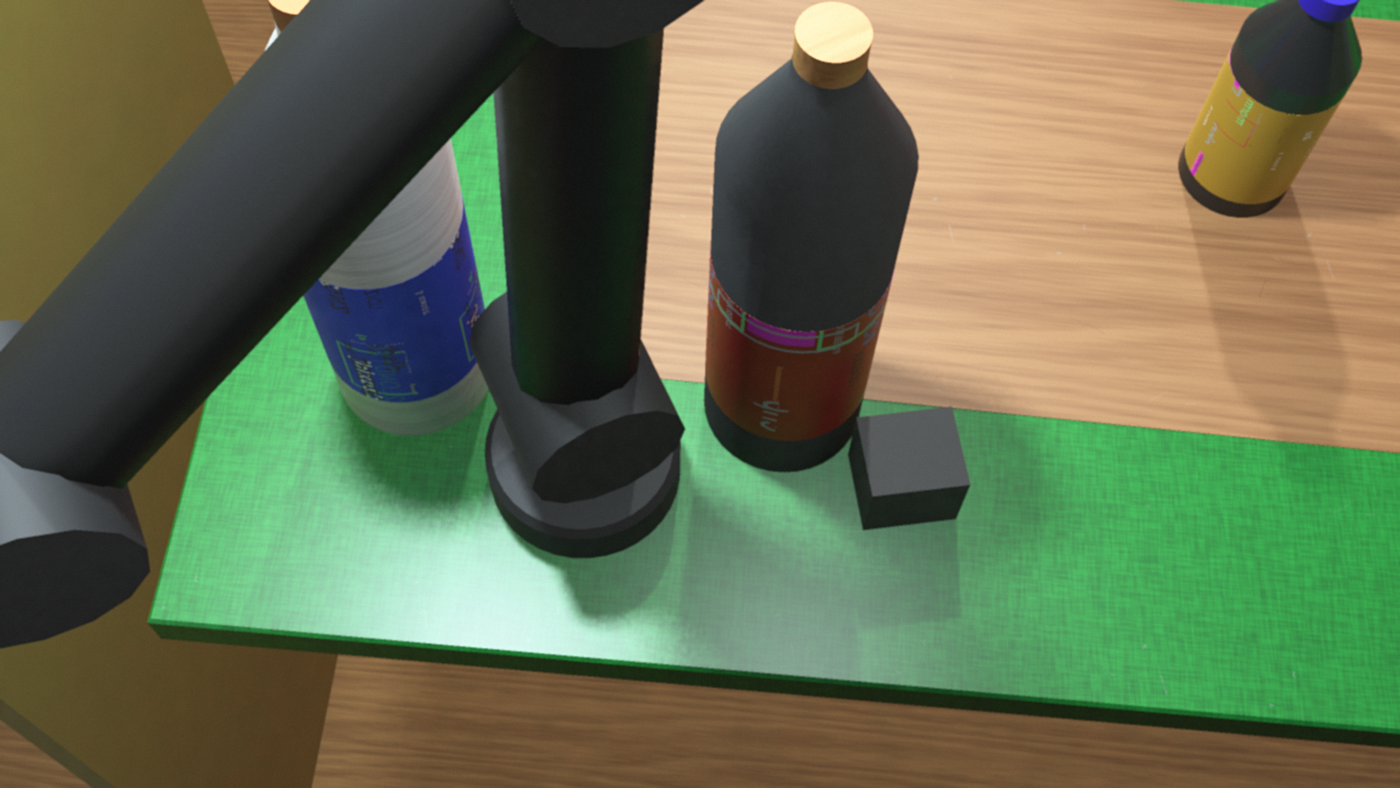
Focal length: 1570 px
Now determine: the block at 908,468 or the bottle at 804,246, which is farther from the camera?
Answer: the block
Any idea how far the bottle at 804,246 is from point 1395,7?
Answer: 0.580 meters
Work out whether point 75,561 or point 1395,7 is the more distant one.
Answer: point 1395,7
Work out how far point 753,431 is from the block at 908,468.
Answer: 0.083 meters
What is the depth value of point 778,361?
Answer: 0.751 meters
Depth ordering question: point 1146,329 in front of point 62,399 relative to the camera?
Answer: no
How far off is point 534,277 from whoever took this picture?
Answer: 0.637 meters
